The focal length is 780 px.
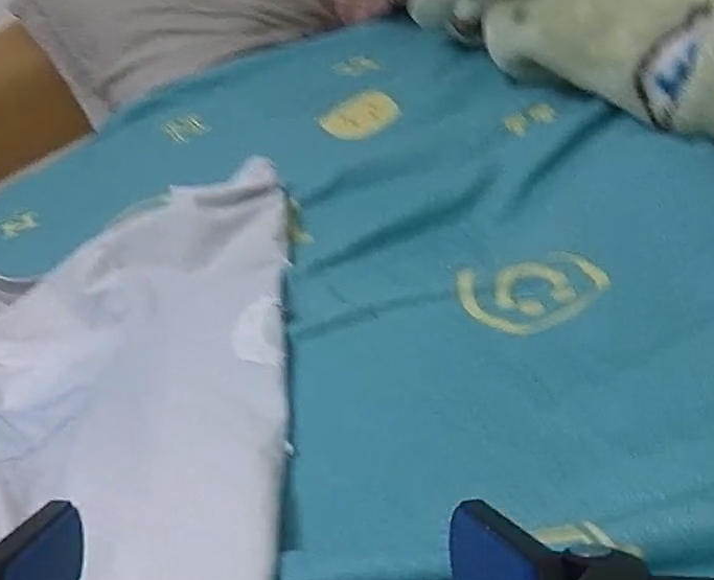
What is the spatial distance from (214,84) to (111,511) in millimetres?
632

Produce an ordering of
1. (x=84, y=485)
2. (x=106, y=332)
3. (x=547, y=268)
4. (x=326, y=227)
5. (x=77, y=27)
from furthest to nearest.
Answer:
(x=77, y=27) → (x=326, y=227) → (x=106, y=332) → (x=547, y=268) → (x=84, y=485)

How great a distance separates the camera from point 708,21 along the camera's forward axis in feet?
1.389

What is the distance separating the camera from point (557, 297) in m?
0.374

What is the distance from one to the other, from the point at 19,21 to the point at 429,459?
1.004 meters

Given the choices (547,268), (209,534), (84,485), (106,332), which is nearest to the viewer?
(209,534)

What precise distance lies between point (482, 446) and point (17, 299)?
0.361m

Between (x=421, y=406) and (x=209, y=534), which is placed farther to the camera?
(x=421, y=406)

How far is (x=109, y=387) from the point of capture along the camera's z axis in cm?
39.2

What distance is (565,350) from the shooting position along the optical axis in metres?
0.340

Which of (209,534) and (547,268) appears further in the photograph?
(547,268)

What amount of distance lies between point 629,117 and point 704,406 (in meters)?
0.268

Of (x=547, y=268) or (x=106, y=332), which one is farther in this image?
(x=106, y=332)

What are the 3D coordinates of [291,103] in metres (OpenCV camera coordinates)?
(-0.062, -0.181, 0.742)

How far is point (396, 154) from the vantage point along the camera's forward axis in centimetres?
55.0

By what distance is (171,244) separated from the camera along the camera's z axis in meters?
0.489

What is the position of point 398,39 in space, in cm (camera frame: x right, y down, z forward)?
(4.9, -26.9, 80.8)

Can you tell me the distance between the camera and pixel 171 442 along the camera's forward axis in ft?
1.102

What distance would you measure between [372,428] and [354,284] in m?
0.118

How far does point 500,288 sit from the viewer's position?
15.46 inches

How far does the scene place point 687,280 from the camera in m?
0.347

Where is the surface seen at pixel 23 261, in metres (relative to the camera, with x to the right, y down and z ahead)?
(-0.302, -0.028, 0.663)

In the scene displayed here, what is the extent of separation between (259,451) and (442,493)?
78mm
